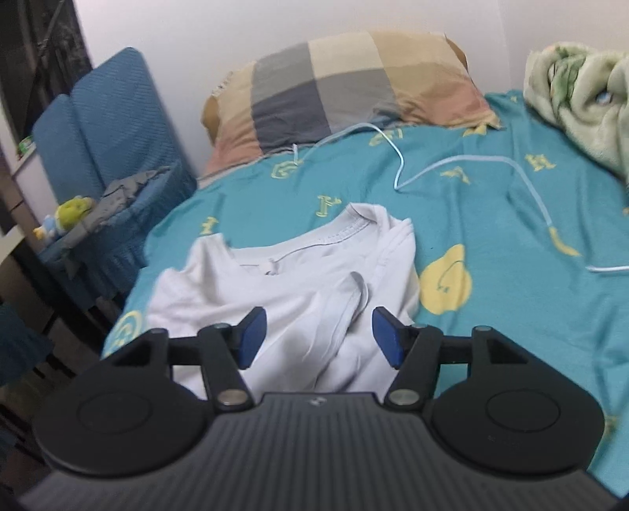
Looking at this photo, is the point at column 186, row 460 farther from the camera than the point at column 395, row 17?
No
Looking at this photo, is the point at column 390, row 188 farther from the camera than the point at column 393, row 41?
No
Could you estimate how far the point at column 308, row 121 is from the camera?
The image puts the point at column 308, row 121 at a depth of 63.2 cm.
Depth reading at the point at column 361, row 16?
Measured from the camera, the point at column 361, row 16 is 72.1 cm away.
The point at column 278, row 70 is how far from the camera?
The depth of the point at column 278, row 70 is 67.6 cm.
How far is the point at column 361, row 16 to the point at column 308, row 121?
Measured point to point, the point at column 361, row 16 and the point at column 308, row 121 are 48.9 cm apart.
What distance is there between the point at column 186, row 460 and the point at column 393, row 41?
The 3D distance between the point at column 186, row 460 and the point at column 393, row 41 comes to 87.3 cm.
